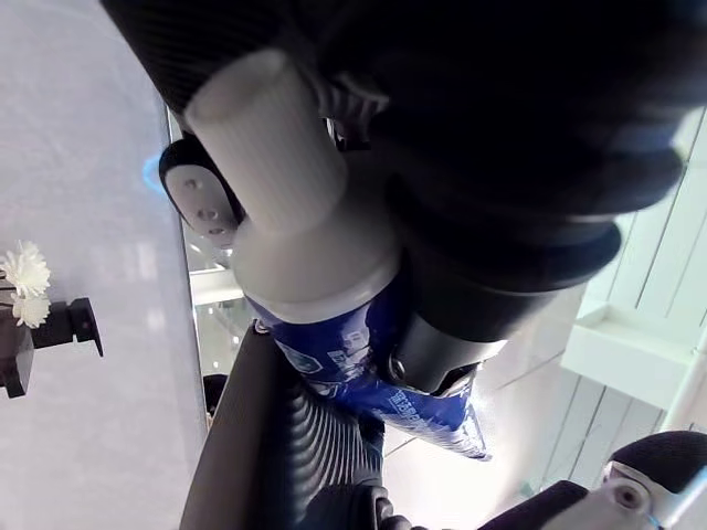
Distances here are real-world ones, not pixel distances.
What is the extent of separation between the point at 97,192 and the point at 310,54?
43.7 centimetres

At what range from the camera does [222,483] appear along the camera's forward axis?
3.78 inches

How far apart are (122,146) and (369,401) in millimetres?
425

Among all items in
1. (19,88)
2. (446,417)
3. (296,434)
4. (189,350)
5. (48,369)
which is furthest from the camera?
(189,350)

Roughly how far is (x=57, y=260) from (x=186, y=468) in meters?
0.401

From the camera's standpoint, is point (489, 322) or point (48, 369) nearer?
point (489, 322)

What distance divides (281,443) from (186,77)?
0.100 metres

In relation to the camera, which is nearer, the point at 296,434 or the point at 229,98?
the point at 229,98

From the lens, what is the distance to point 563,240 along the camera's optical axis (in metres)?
0.057

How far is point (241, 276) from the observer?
0.279 ft

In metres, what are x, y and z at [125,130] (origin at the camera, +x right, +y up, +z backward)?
(-0.268, 0.164, -0.378)

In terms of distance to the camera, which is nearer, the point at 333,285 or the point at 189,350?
the point at 333,285

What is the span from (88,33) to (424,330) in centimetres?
46.5

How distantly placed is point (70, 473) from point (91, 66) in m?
0.514

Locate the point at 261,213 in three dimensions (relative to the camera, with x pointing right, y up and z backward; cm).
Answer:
(-2.3, 1.4, -7.5)

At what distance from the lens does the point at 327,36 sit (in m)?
0.056

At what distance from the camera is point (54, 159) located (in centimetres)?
34.8

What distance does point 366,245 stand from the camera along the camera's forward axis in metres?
0.075

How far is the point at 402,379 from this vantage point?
0.354 ft

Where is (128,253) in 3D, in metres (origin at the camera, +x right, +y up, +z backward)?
(-0.292, 0.028, -0.418)

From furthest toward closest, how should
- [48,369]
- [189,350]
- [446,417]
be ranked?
[189,350]
[48,369]
[446,417]

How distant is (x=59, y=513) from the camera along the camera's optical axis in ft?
1.498

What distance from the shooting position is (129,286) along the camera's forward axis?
430 millimetres
